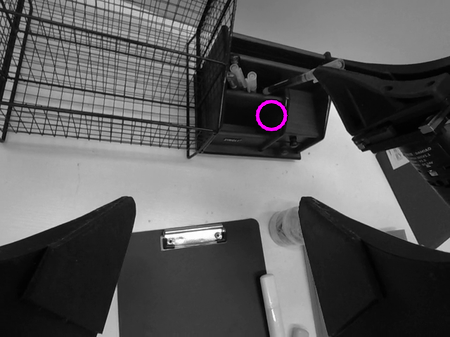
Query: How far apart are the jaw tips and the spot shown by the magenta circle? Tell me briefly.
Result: Approximately 313 mm.
